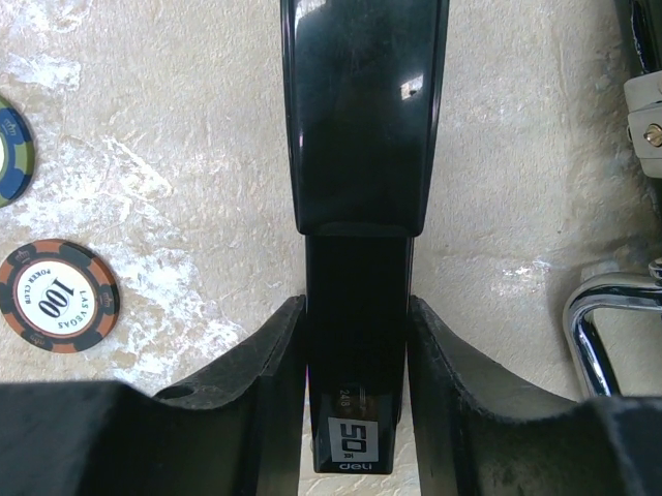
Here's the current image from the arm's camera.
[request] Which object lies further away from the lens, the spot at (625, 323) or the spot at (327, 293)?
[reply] the spot at (625, 323)
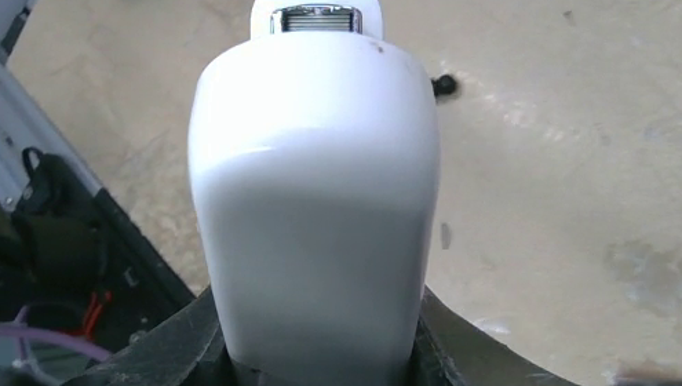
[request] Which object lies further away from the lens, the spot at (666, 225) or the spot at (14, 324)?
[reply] the spot at (14, 324)
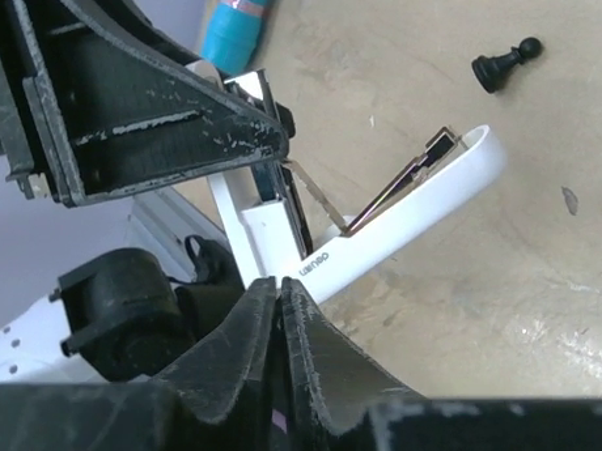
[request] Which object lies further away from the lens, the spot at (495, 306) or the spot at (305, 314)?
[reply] the spot at (495, 306)
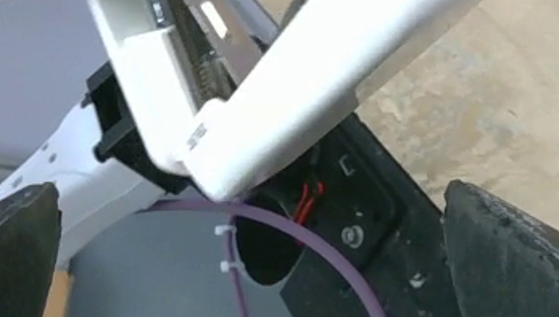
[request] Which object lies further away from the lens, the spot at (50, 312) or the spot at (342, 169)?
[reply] the spot at (50, 312)
